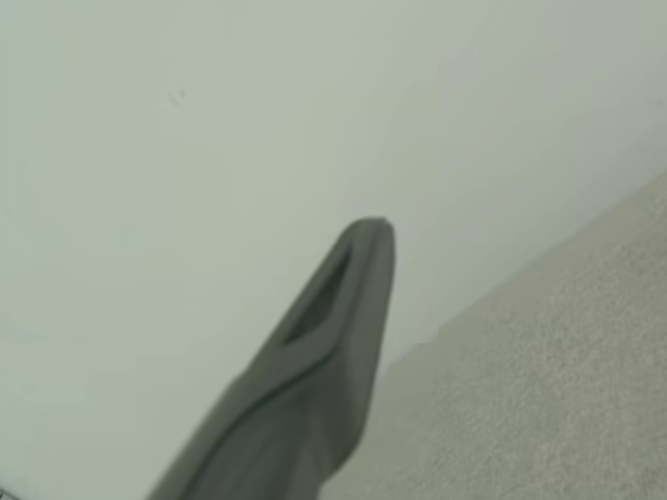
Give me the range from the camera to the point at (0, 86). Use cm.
78.3

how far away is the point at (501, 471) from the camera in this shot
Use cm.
35.7

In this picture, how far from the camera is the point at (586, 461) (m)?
0.310

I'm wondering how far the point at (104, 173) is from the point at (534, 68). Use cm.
42.9

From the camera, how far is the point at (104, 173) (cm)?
80.7

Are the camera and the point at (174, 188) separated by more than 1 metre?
No.

